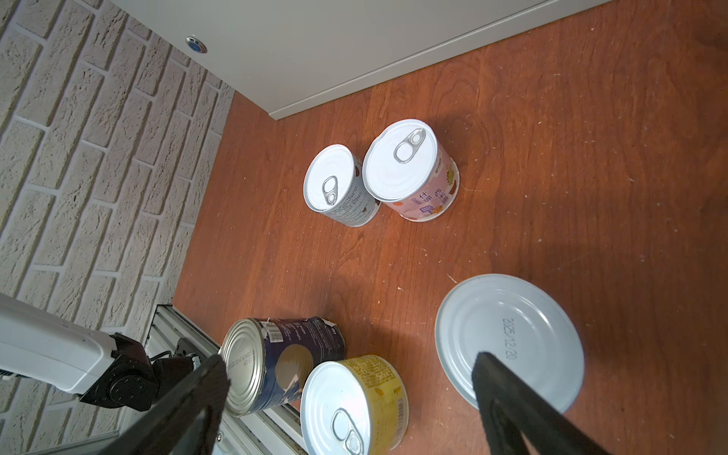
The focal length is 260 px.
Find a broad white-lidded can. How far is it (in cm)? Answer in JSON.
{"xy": [410, 173], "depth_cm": 22.0}
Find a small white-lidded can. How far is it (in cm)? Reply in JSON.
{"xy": [337, 196], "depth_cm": 27.1}
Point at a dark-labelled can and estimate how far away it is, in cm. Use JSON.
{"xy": [271, 351], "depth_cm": 21.5}
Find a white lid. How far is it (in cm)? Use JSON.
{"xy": [489, 300], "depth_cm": 15.9}
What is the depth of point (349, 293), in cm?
30.3
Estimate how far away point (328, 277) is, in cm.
33.0
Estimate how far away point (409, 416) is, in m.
0.226
